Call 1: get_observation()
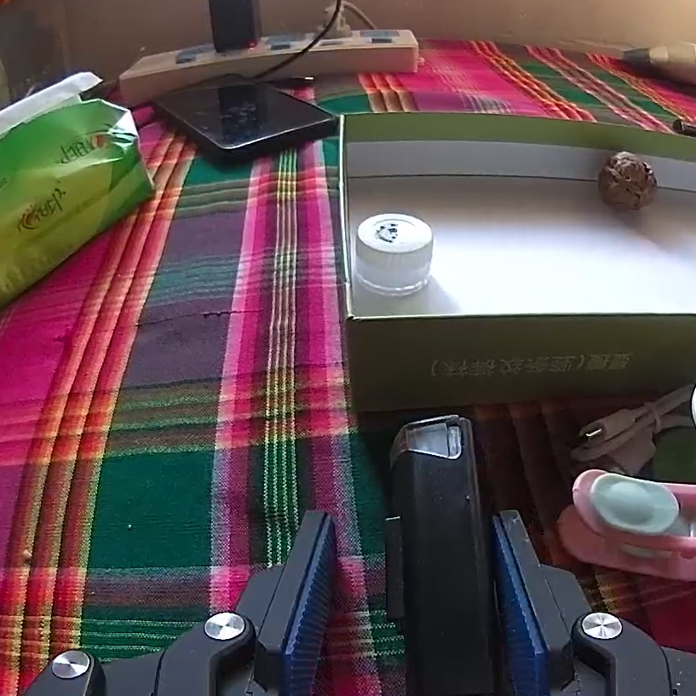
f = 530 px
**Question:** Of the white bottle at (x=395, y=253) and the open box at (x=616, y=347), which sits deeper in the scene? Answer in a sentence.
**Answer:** The white bottle is the farther one.

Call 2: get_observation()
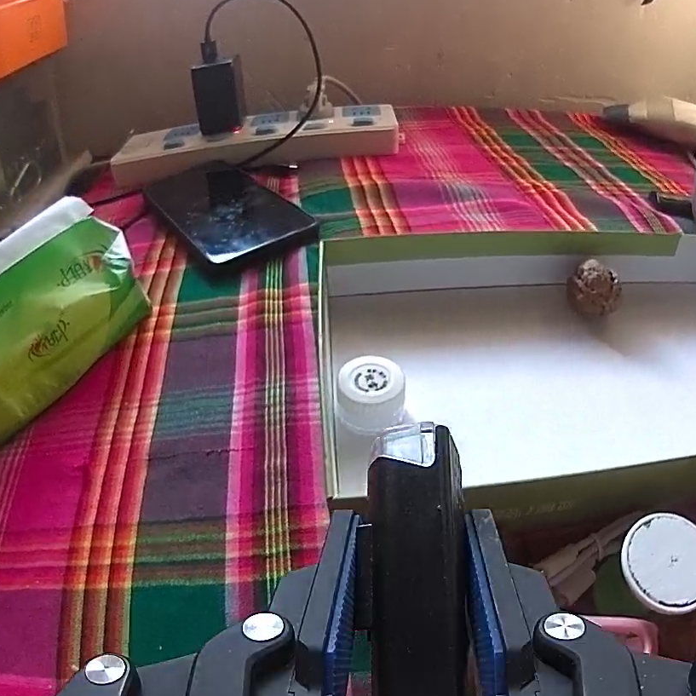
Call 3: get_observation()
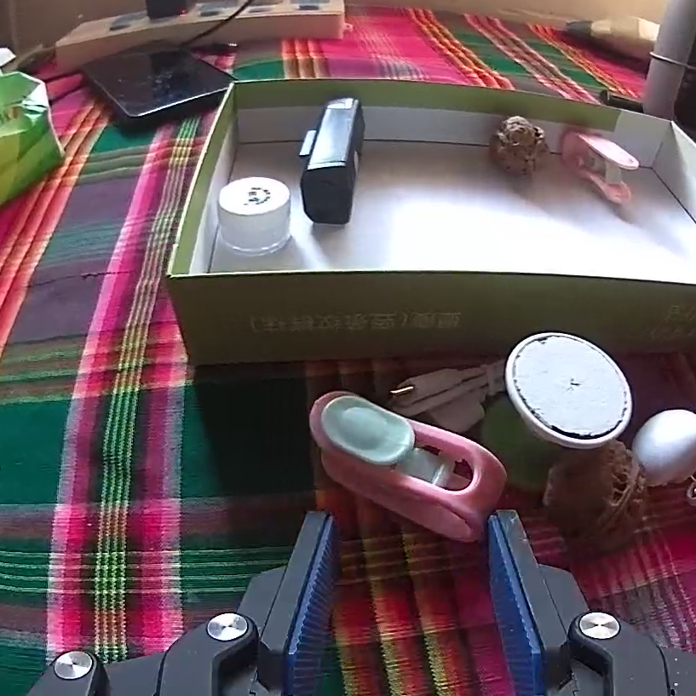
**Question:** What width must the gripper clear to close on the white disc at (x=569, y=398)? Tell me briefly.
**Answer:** Around 3.4 cm across.

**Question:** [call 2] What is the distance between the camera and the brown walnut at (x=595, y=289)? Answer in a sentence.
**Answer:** It's roughly 24.7 cm from the lens.

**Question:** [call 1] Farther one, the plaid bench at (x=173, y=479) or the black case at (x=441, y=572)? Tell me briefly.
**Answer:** The plaid bench.

